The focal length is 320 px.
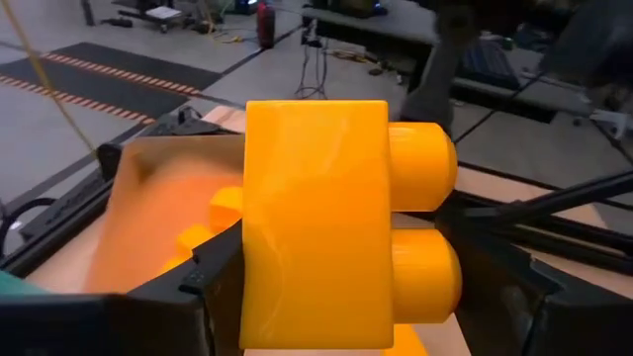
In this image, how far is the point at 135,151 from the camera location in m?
0.427

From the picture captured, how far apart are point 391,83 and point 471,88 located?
8.169 ft

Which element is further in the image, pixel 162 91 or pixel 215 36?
pixel 215 36

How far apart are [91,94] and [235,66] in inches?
48.89

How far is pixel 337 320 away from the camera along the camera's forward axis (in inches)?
3.08

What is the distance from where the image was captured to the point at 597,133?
2.919 meters

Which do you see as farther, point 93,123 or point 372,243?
point 93,123

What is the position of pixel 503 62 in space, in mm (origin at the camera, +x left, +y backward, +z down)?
(-540, -927, -345)

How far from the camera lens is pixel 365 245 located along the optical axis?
0.264ft

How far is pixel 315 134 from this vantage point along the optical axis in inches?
3.39

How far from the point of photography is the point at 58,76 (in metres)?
2.437

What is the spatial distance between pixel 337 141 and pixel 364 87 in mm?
3127

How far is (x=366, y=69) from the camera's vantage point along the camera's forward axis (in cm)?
347.0

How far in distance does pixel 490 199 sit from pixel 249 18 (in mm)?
4590

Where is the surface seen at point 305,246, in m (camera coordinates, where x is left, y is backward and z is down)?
(0.003, -0.081, 0.017)

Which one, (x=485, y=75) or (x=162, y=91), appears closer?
(x=485, y=75)

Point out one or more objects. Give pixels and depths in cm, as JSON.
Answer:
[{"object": "yellow block", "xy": [316, 227], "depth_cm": 8.2}]

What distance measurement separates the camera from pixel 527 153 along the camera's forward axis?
242.9 cm
